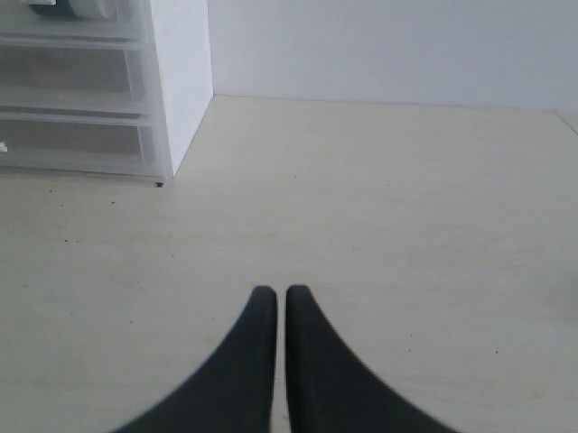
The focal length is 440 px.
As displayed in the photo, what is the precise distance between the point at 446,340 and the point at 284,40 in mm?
459

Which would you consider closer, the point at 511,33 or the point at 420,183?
the point at 420,183

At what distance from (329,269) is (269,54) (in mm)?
377

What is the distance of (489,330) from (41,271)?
1.166ft

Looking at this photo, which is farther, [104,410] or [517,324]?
[517,324]

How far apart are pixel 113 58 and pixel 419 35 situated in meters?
0.402

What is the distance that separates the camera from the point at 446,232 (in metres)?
0.426

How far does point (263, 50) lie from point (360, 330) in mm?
444

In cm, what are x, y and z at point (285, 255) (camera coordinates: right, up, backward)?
(-0.2, -5.1, -39.2)

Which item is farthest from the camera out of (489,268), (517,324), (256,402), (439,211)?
(439,211)

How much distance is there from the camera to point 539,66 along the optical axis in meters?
0.622

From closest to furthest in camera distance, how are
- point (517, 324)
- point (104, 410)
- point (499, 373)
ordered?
point (104, 410) < point (499, 373) < point (517, 324)

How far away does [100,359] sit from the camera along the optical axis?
0.303m

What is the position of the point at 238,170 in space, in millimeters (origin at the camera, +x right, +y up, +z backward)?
(-56, 32, -508)

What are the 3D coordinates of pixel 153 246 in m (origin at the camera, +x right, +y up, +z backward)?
(-0.120, -0.043, -0.397)

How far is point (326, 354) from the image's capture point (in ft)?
0.270

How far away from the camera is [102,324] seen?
0.327 metres

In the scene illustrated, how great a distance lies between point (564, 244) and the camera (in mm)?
417

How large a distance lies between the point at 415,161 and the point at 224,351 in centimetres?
49.0

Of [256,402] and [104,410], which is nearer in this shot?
[256,402]

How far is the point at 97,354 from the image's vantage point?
30.6cm

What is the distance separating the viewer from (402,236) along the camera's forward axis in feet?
1.376

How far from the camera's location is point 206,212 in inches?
17.37
